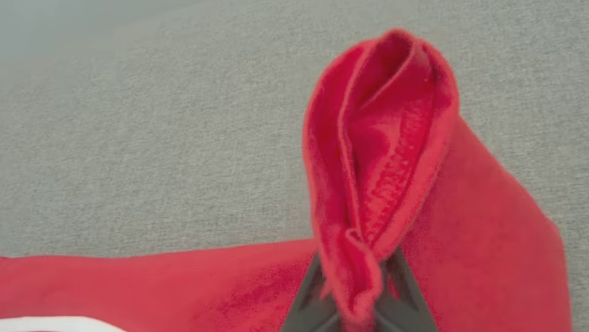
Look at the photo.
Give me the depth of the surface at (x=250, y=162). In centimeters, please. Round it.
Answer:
It's about 26 centimeters away.
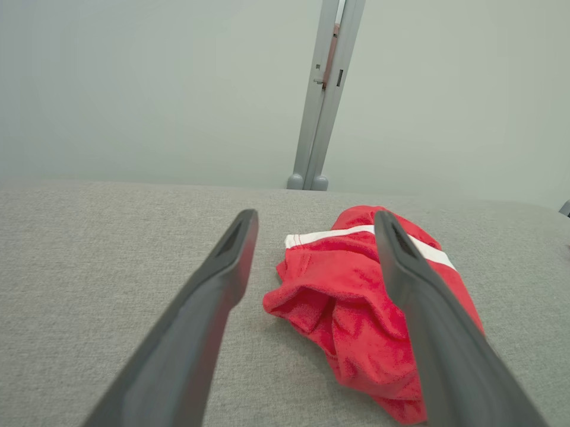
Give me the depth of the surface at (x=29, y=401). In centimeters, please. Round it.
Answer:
It's about 18 centimeters away.
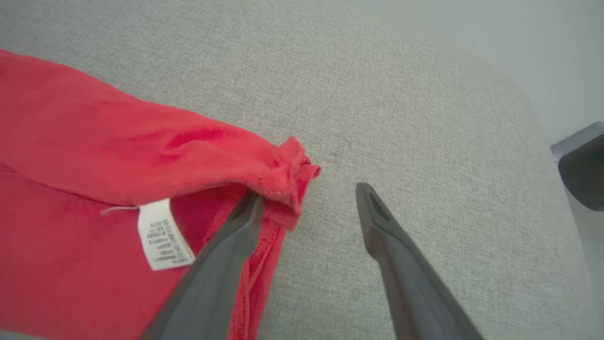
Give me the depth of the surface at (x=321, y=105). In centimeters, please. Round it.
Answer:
It's about 20 centimeters away.
